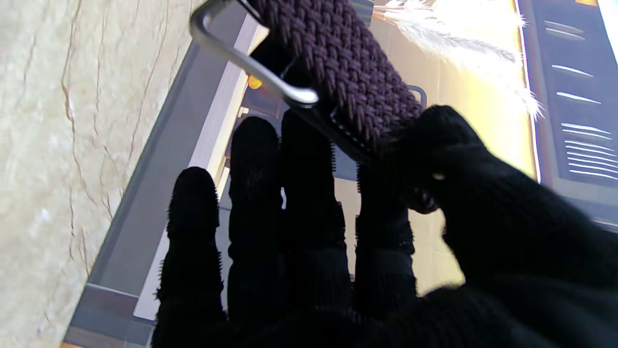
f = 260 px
point [609, 74] z distance from camera ... 49.0 cm
lens-to-point [609, 207] distance ... 39.6 cm
straight-line distance point [246, 44] to point [531, 134] ... 53.7 cm
